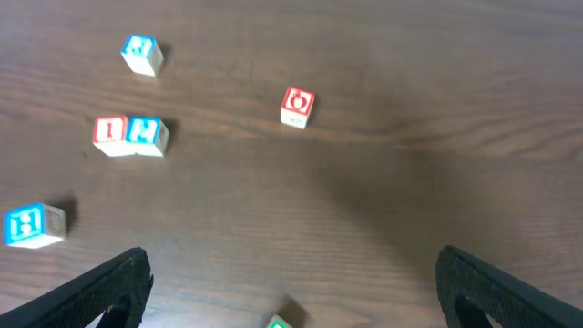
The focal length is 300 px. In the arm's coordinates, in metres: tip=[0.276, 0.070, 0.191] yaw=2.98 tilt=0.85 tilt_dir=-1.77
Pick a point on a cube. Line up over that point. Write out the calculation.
Cube: pixel (35, 227)
Where the gripper would land: (281, 285)
Offset right in the picture ≈ -0.219 m
Offset up in the picture ≈ 0.044 m
Picture right, in the arm's axes = (cos(yaw), sin(yaw)) = (cos(2.98), sin(2.98)) = (-0.987, 0.161)
Picture up, in the arm's axes = (-sin(yaw), cos(yaw)) = (-0.161, -0.987)
Move = offset right * picture right + offset up * picture up = -0.219 * (-0.987, 0.161) + 0.044 * (-0.161, -0.987) = (0.209, -0.079) m
New position = tip + move = (0.276, 0.070) + (0.209, -0.079) = (0.485, -0.009) m
Length of the move = sqrt(0.209^2 + (-0.079)^2) = 0.223 m
Lined up before moving (within 0.02 m)? 0.223 >= 0.02, so no
